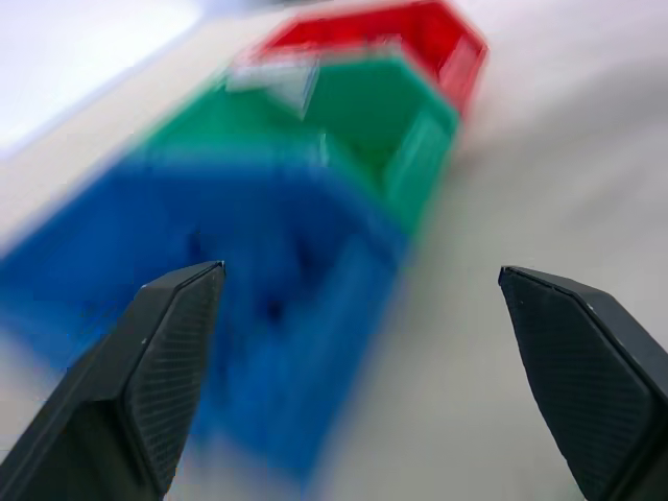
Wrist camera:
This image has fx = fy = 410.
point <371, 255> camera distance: 17.6 cm
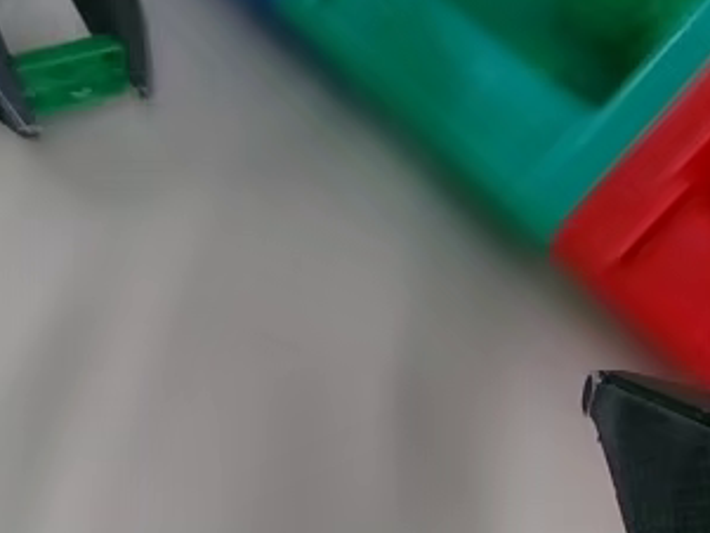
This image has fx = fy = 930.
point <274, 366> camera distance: 21.2 cm
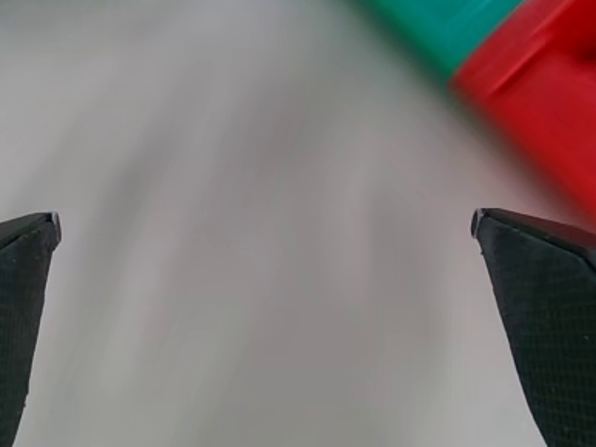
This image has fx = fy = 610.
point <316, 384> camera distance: 16.4 cm
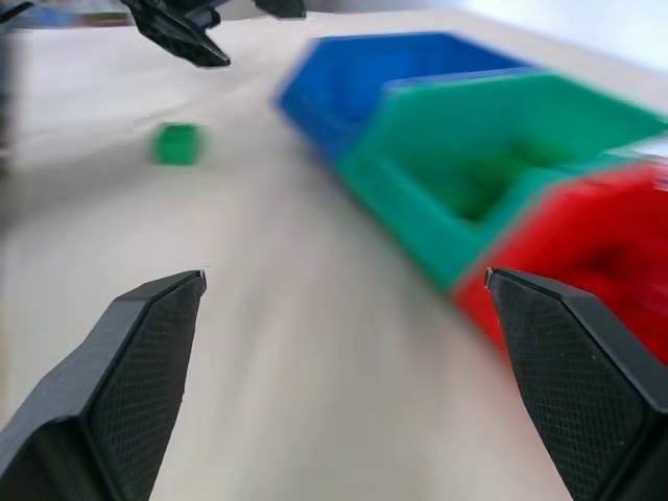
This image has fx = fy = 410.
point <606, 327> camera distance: 6.8 cm
